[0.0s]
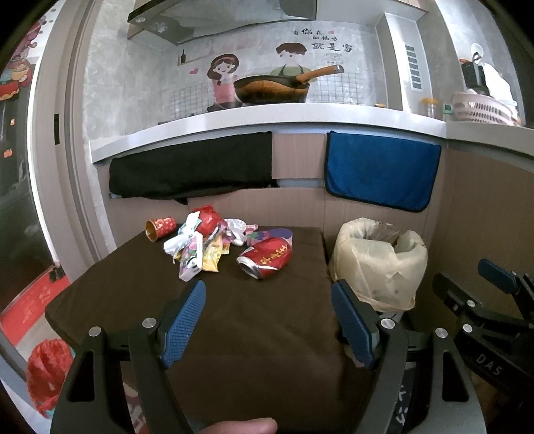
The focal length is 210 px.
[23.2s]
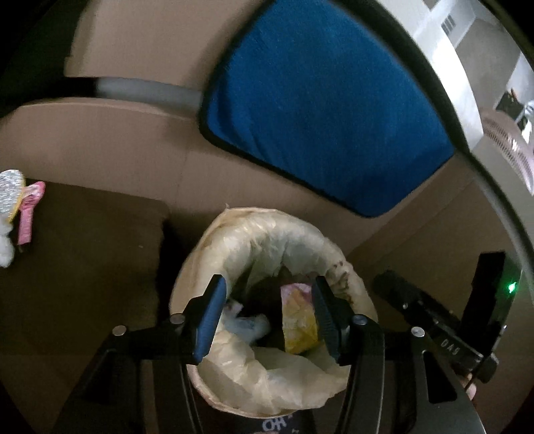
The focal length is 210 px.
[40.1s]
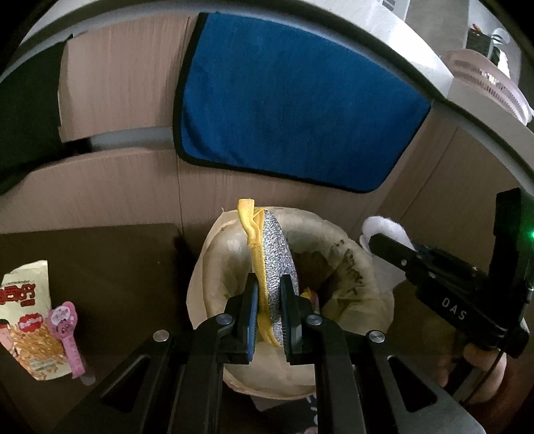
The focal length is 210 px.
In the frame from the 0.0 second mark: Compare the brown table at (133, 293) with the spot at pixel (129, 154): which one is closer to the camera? The brown table at (133, 293)
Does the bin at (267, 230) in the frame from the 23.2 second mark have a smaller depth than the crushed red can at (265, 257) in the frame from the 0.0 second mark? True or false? True
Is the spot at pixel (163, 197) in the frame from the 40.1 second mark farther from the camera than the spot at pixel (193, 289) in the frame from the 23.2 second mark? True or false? True
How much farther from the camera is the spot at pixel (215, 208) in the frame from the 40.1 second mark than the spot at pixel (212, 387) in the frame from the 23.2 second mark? 0.159 m
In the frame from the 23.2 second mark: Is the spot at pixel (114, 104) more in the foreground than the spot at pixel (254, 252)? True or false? True
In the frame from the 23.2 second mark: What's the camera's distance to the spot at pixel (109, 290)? 0.144 m
